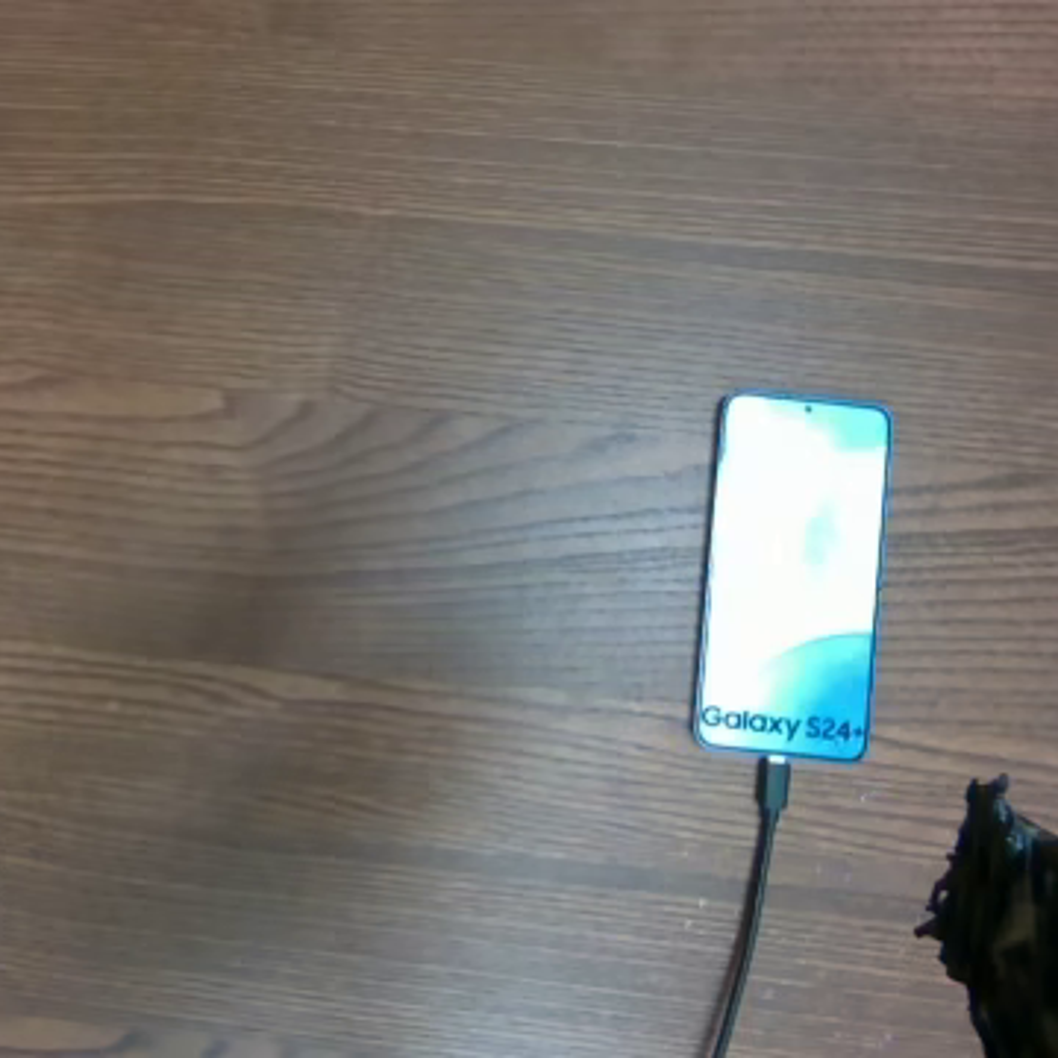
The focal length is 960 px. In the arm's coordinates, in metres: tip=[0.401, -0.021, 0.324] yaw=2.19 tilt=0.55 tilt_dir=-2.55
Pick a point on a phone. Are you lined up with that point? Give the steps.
Phone: at (803, 445)
Where the gripper would land: (417, 678)
Offset right in the image ~ 0.169 m
Offset up in the image ~ 0.103 m
Image right, in the arm's axes = (cos(yaw), sin(yaw)) = (cos(2.19), sin(2.19)) = (-0.580, 0.814)
Image up, in the arm's axes = (-sin(yaw), cos(yaw)) = (-0.814, -0.580)
Move = offset right * image right + offset up * image up = 0.169 * (-0.580, 0.814) + 0.103 * (-0.814, -0.580) = (-0.182, 0.078) m
Target = tip + move = (0.401, -0.021) + (-0.182, 0.078) = (0.219, 0.057) m
Distance to move = sqrt((-0.182)**2 + 0.078**2) = 0.198 m
Lined up (within 0.02 m)? 0.198 >= 0.02, so no
